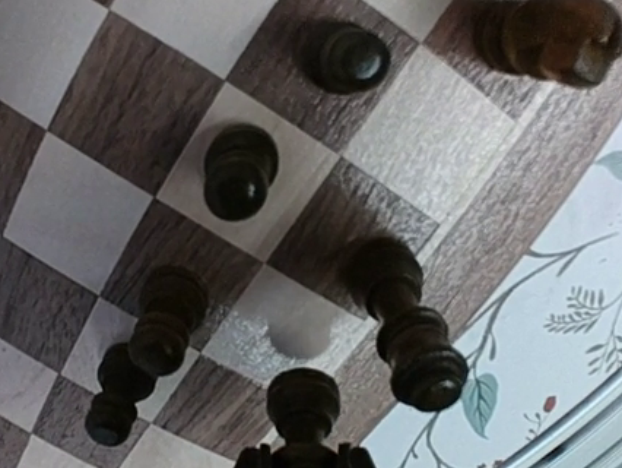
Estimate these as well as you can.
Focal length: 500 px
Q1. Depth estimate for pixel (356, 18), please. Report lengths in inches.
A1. 3.8 inches

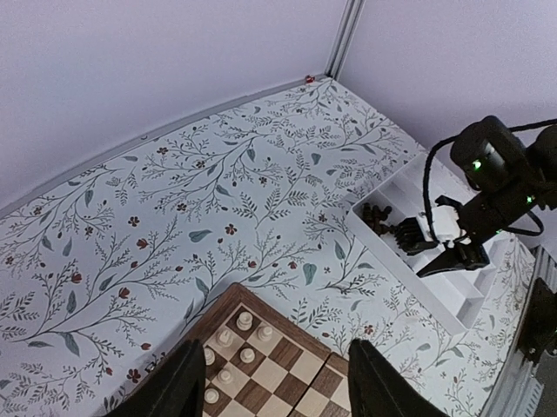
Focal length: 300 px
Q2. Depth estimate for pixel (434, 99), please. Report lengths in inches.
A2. 23.9 inches

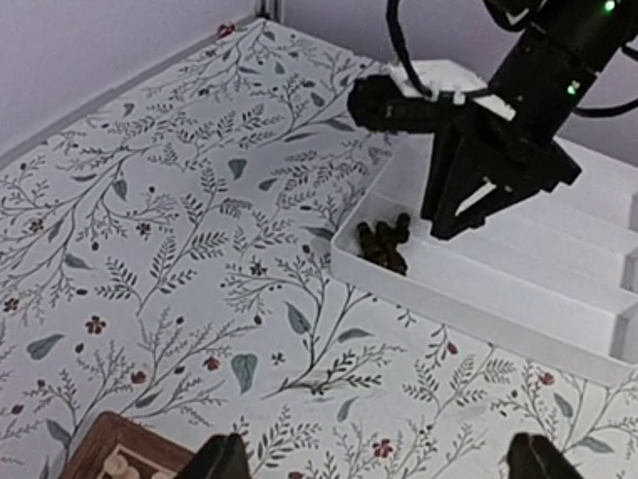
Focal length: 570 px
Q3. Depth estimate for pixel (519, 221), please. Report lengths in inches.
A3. 20.8 inches

